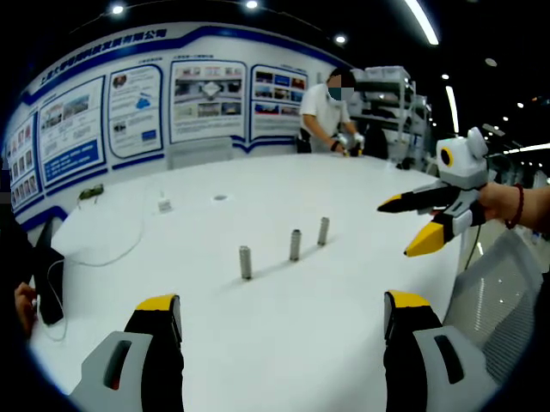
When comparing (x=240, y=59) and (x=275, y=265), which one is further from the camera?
(x=240, y=59)

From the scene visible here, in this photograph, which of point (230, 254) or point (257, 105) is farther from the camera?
point (257, 105)

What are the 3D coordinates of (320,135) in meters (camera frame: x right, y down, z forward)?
(0.326, -0.601, 1.343)

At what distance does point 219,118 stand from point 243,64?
81.1 centimetres

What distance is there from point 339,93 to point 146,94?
1971mm

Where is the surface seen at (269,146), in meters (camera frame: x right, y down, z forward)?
(-0.139, -0.914, 2.483)

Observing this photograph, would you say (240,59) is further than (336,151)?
Yes

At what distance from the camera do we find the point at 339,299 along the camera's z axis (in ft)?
0.733

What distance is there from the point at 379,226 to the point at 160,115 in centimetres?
220.6

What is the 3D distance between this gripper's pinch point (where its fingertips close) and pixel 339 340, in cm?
12.5

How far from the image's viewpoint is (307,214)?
45.6 centimetres

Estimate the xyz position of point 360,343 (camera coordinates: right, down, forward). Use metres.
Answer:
(0.096, 0.157, 0.157)

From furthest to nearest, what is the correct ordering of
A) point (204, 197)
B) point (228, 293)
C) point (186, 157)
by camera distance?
point (186, 157)
point (204, 197)
point (228, 293)

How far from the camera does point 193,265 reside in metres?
0.274

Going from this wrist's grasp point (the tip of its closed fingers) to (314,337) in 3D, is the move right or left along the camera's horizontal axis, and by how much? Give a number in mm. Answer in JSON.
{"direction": "right", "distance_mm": 38}

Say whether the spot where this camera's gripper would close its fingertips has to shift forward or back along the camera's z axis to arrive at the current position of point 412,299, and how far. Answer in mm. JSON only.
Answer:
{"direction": "back", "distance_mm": 42}

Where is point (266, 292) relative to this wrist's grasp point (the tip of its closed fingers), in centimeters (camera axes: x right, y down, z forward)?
(-2.1, 5.6, 12.1)

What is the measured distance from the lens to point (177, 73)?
4.500 ft

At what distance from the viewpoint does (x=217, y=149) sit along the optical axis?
106.4 centimetres

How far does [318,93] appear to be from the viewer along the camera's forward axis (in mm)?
1277

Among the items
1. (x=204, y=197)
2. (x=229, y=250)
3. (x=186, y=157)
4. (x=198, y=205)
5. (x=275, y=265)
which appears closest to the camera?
(x=275, y=265)

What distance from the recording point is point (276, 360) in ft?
0.480

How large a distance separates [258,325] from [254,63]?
2640mm

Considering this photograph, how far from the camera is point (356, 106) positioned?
2218mm

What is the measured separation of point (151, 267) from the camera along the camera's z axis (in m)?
0.253

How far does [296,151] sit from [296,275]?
2.735 metres

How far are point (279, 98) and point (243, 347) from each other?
2.696 metres
